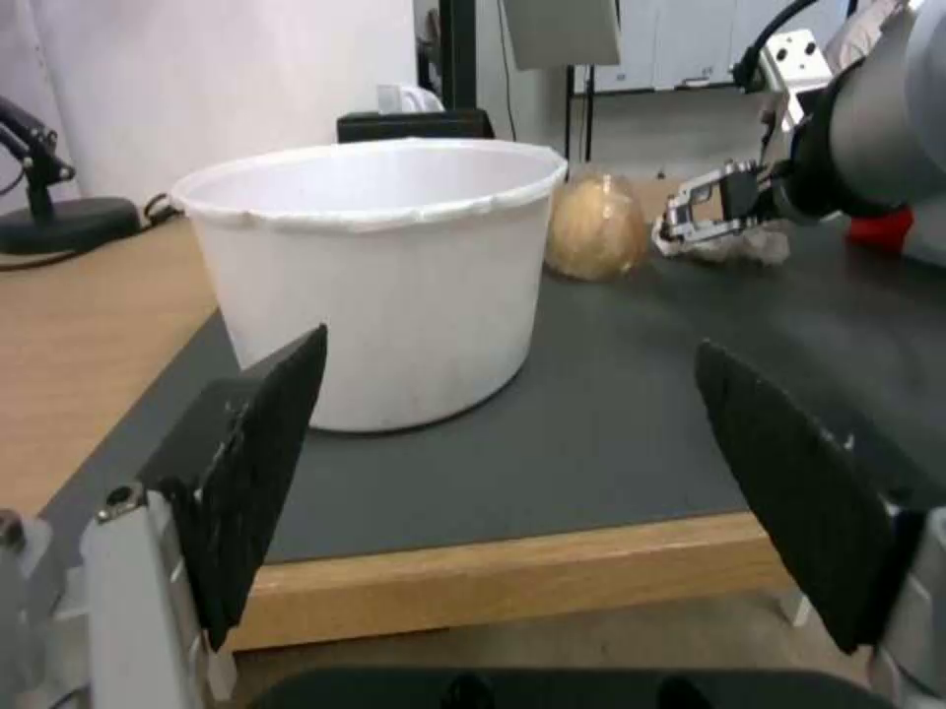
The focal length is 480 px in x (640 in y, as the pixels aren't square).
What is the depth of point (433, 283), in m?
0.212
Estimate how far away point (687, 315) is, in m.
0.346
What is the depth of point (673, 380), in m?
0.276
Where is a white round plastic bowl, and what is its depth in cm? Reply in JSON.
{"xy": [405, 244], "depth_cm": 19.9}
